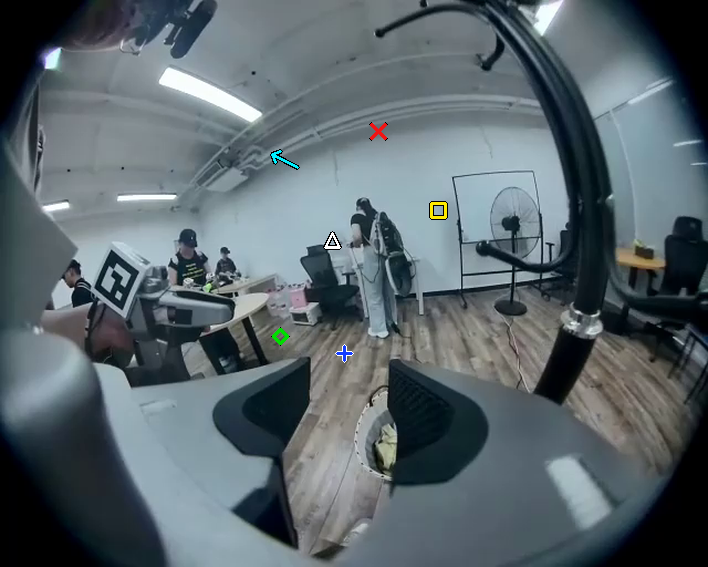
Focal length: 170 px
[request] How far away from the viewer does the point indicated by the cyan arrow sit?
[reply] ~7.0 ft
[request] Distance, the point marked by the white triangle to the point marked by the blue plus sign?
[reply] ~5.6 ft
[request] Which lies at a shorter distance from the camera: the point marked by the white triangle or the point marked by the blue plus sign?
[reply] the point marked by the blue plus sign
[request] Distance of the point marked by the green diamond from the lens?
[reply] ~7.2 ft
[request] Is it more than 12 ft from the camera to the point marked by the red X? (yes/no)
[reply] no
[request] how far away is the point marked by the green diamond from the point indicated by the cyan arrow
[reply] ~9.1 ft
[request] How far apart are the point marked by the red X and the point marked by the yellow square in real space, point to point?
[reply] ~5.1 ft
